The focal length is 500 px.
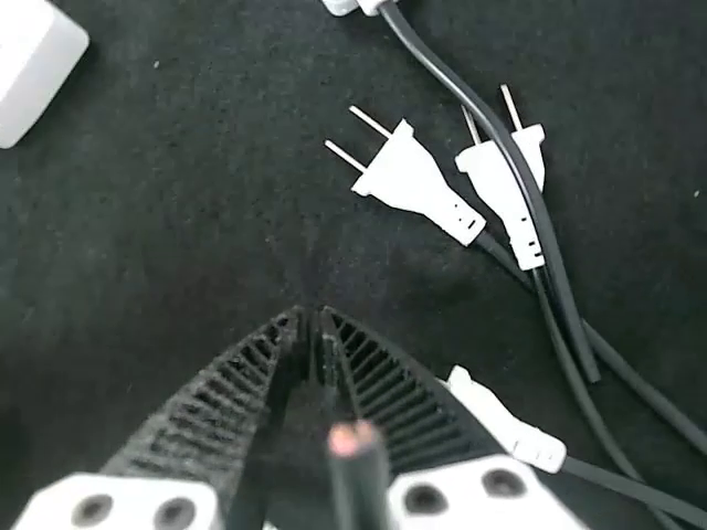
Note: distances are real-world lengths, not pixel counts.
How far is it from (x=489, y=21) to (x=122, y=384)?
164mm

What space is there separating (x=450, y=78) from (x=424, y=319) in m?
0.07

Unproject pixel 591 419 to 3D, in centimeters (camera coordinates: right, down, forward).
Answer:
(7.0, 4.6, 14.6)

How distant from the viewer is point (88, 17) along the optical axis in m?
0.17

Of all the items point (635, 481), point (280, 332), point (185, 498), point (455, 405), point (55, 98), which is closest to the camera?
point (185, 498)

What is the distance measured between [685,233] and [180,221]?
0.501 ft

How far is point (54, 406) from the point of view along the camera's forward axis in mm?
171

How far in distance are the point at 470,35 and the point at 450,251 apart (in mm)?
65

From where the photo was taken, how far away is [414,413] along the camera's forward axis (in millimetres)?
95

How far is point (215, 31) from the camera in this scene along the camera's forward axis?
0.16 m

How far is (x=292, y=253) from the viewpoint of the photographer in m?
0.16

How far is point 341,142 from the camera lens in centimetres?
15.7

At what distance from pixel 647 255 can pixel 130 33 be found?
177mm

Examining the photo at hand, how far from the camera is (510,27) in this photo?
151mm

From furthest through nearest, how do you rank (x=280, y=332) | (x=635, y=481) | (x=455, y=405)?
(x=635, y=481) → (x=280, y=332) → (x=455, y=405)

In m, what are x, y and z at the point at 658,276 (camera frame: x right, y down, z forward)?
(0.090, 0.005, 0.145)

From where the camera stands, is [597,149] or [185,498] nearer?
[185,498]

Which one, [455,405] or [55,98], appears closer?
[455,405]

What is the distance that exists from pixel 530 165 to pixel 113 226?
5.25 inches

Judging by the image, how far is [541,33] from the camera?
15.0 cm

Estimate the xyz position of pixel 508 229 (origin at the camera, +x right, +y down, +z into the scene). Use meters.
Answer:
(0.046, -0.008, 0.144)

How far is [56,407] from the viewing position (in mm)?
171

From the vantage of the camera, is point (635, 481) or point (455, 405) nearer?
point (455, 405)
